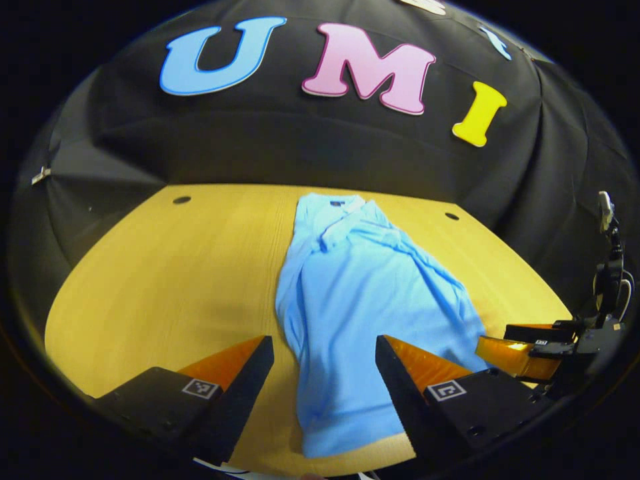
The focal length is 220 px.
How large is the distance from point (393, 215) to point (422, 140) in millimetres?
299

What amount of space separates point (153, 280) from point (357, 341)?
0.301 meters

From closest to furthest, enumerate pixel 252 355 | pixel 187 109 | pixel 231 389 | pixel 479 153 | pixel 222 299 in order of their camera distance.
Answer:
pixel 231 389 < pixel 252 355 < pixel 222 299 < pixel 187 109 < pixel 479 153

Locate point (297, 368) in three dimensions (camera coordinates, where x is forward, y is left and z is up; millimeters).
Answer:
(182, 25, -147)

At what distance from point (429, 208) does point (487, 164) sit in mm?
363

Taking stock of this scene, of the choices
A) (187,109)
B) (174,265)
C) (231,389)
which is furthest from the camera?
(187,109)

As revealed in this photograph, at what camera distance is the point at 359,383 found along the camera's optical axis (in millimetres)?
167

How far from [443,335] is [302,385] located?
0.632ft

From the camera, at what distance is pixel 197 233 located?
367mm

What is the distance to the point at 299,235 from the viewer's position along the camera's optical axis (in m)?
0.379

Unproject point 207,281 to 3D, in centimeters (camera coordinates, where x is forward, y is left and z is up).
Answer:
(26.9, 15.9, -6.5)

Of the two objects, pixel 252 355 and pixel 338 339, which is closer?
pixel 252 355

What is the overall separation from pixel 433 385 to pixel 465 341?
0.228 m

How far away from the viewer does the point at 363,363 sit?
190 mm

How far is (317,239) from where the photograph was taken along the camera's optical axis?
14.55 inches

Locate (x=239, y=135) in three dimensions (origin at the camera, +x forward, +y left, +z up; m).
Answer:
(0.478, 0.215, 0.311)

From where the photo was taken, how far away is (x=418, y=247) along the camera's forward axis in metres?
0.378

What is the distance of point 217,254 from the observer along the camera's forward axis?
1.060 feet

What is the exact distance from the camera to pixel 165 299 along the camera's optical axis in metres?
0.224

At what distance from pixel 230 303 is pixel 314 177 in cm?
49.0

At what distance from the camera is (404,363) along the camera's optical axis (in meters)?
0.092

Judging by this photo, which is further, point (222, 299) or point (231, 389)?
point (222, 299)

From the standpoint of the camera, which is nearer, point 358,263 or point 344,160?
point 358,263
